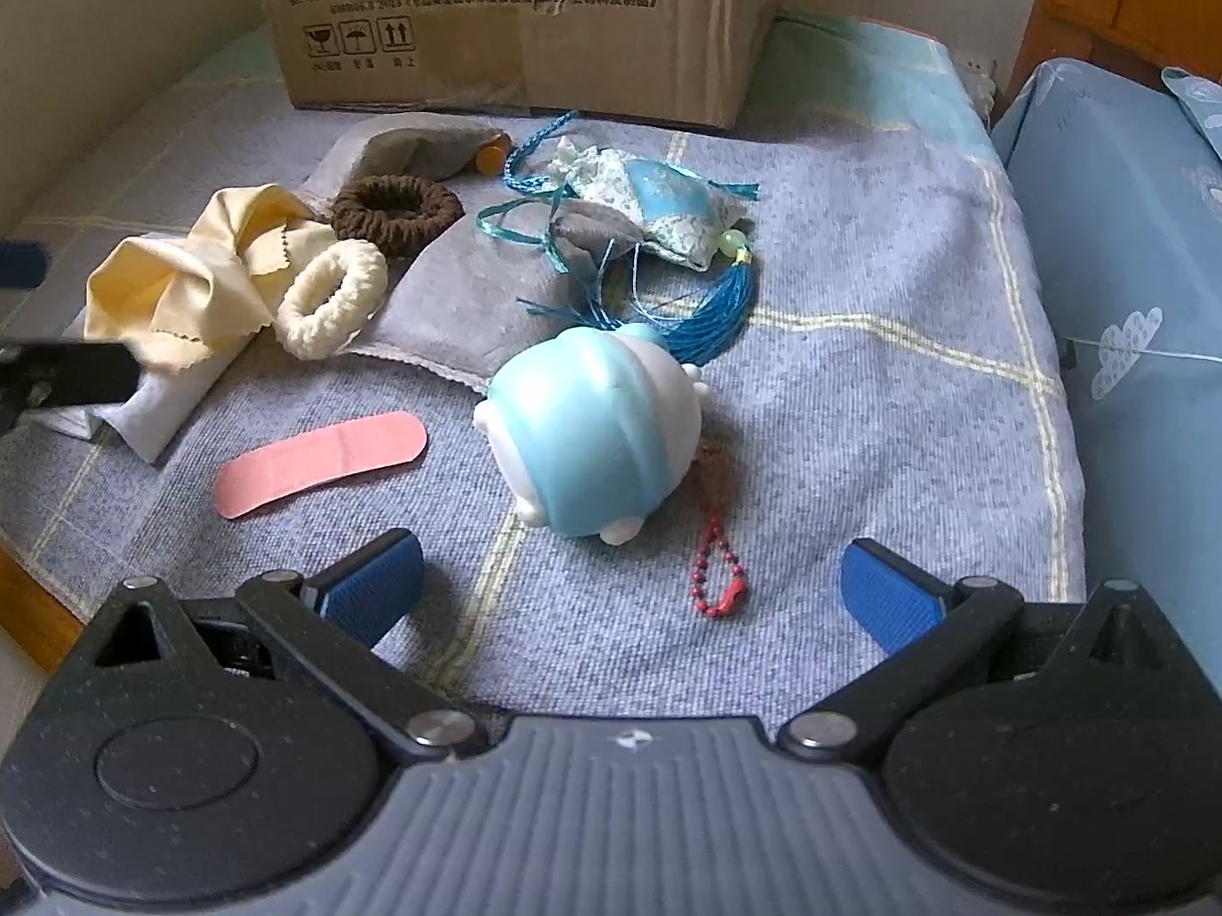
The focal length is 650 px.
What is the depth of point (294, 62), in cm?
28.8
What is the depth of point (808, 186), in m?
0.250
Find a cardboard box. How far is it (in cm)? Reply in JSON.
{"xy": [533, 37], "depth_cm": 25.7}
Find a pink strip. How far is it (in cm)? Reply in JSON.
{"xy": [321, 464], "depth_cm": 16.6}
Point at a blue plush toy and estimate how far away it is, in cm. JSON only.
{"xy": [590, 433], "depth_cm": 13.0}
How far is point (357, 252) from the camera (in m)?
0.192
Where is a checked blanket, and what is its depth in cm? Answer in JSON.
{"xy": [874, 280], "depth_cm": 21.2}
